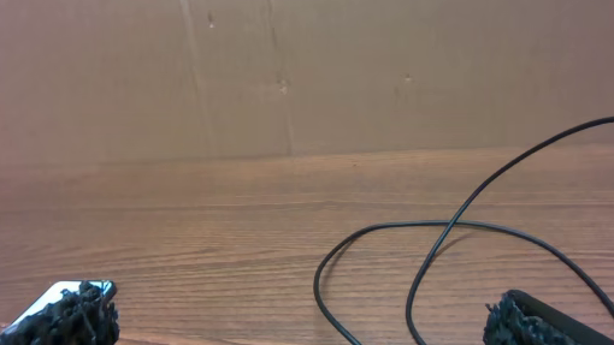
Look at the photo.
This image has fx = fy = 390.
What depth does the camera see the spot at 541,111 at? 0.559 metres
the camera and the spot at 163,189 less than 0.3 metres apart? No
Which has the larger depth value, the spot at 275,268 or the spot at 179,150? The spot at 179,150
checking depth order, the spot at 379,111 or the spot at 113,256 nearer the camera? The spot at 113,256
